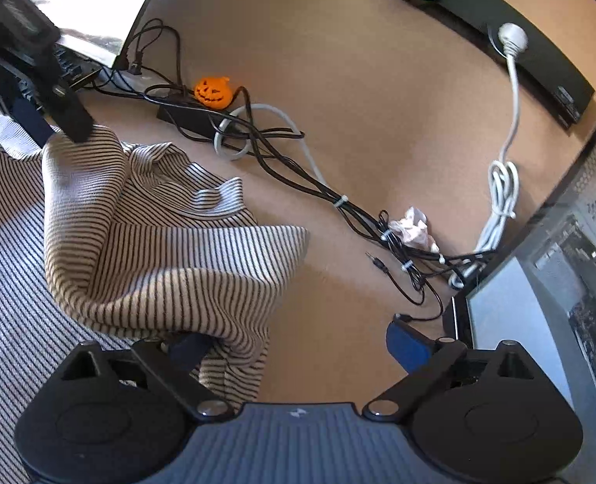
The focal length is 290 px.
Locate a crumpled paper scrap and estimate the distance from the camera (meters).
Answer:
(412, 227), 0.354 meters

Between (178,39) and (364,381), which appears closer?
(364,381)

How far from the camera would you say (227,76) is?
38.0cm

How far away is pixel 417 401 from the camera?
57 mm

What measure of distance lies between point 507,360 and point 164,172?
10.02 inches

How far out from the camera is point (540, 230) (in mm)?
239

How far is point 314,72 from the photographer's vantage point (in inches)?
13.43

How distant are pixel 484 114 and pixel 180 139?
390 mm

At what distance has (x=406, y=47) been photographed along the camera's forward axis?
28.5 centimetres

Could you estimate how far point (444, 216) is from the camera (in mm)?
363

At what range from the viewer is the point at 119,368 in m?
0.071

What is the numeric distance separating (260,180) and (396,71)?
0.224 meters

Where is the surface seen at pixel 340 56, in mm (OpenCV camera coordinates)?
(54, -242, 320)

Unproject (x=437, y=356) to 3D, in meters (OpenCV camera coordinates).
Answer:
(0.043, 0.035, 0.077)

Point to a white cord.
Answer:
[503,186]

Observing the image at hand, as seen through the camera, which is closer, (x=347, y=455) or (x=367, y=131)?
(x=347, y=455)

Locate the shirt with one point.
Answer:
(159, 263)

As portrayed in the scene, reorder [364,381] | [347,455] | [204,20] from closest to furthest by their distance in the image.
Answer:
[347,455] < [364,381] < [204,20]

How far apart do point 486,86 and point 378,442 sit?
39.0cm

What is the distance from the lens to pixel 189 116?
353 mm
